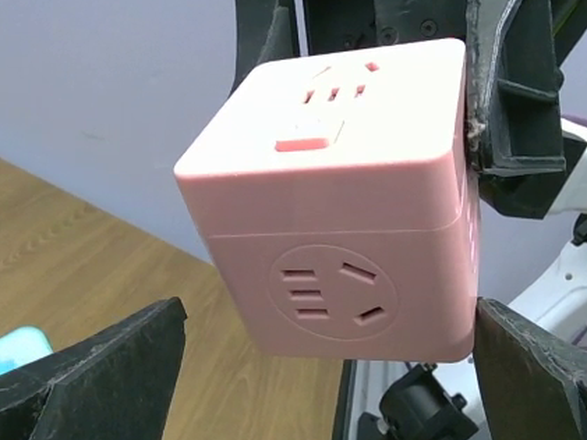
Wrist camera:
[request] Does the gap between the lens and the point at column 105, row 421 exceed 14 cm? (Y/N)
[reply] N
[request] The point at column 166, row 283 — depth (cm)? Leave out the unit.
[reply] 72.2
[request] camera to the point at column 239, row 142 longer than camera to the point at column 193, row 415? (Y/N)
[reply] N
